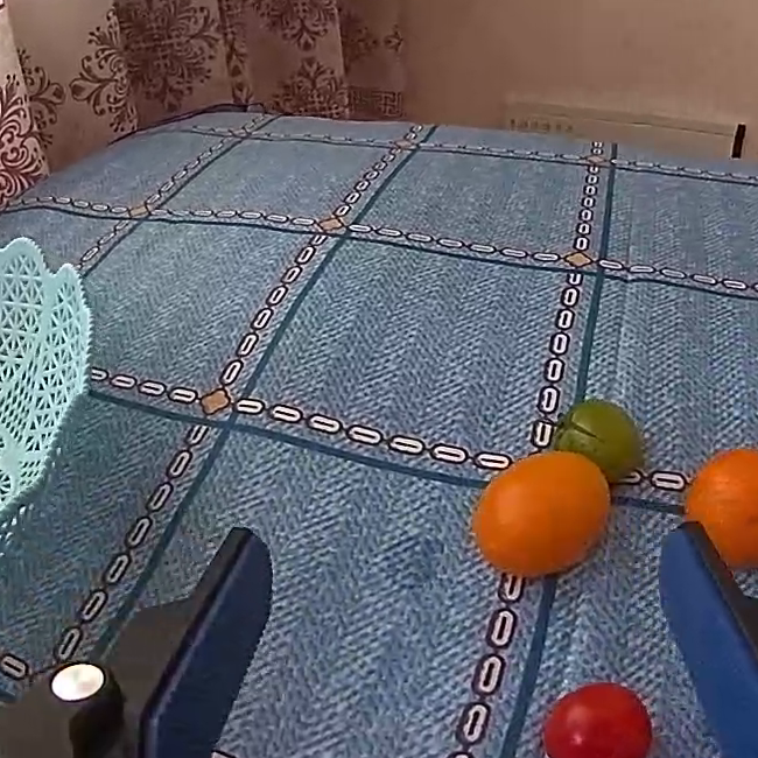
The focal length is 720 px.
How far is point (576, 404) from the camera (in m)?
0.25
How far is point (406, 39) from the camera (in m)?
1.15
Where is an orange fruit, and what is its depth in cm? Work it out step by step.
Pixel: (540, 516)
Endpoints: (478, 547), (606, 483)
Apparent size = √((606 − 478)² + (547 − 483)²) = 143 px
True size ≈ 4.3 cm
Distance from the camera = focal length × true size / apparent size = 720 × 4.3 / 143 = 21.7 cm
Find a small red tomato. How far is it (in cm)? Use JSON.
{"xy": [598, 731], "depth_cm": 15.7}
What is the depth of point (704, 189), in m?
0.41
